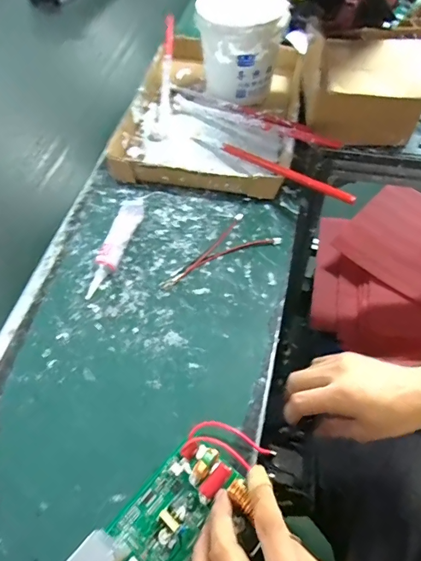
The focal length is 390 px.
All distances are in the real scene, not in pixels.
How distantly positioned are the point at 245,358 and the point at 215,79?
449 mm

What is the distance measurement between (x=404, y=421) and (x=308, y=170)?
391 millimetres

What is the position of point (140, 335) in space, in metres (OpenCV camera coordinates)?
(-0.074, 0.058, 0.406)

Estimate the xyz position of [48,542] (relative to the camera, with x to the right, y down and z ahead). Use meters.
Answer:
(-0.131, 0.212, 0.313)

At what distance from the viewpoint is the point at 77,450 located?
349 millimetres

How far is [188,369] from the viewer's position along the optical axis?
386mm

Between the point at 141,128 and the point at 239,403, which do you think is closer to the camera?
the point at 239,403

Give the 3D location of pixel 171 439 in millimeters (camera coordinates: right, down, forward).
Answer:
(-36, 145, 355)

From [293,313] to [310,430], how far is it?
2.756 ft

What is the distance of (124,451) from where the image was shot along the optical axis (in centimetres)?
34.9

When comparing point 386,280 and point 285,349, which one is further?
point 285,349

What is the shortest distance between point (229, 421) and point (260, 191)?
0.927 feet

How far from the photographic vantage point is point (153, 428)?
0.359 m

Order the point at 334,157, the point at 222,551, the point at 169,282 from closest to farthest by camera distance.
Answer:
1. the point at 222,551
2. the point at 169,282
3. the point at 334,157

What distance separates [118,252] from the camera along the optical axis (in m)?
0.445

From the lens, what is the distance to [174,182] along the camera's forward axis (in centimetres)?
51.4

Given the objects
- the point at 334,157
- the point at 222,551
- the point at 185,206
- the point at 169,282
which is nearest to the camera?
the point at 222,551

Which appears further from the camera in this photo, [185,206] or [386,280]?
[386,280]

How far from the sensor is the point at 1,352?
16.05 inches

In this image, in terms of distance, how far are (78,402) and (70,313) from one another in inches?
3.97

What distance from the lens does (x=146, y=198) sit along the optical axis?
51.2cm

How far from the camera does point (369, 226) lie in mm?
980

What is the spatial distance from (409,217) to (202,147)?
2.153 ft
